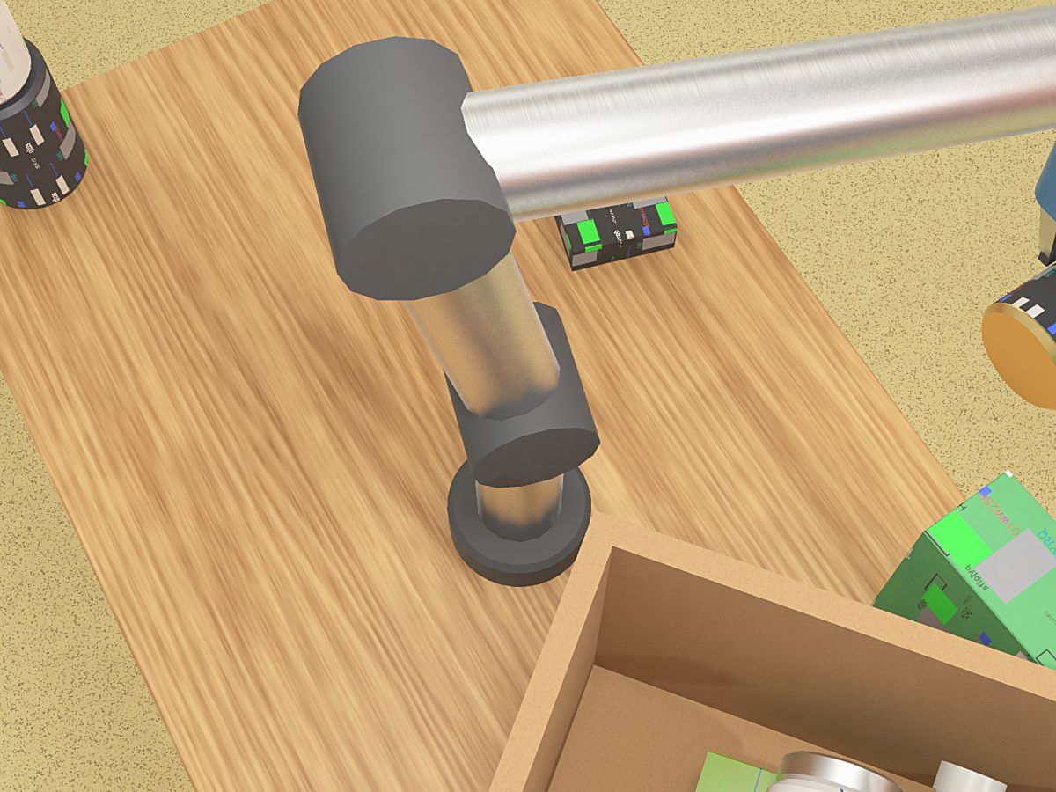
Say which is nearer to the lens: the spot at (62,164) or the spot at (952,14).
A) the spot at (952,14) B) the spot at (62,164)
B
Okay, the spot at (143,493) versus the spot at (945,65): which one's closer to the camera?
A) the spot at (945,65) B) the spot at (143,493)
A
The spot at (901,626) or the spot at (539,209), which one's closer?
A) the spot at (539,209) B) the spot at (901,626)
A
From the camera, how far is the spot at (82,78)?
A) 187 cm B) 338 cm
A
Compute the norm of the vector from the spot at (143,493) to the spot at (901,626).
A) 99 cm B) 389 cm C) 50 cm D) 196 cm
C
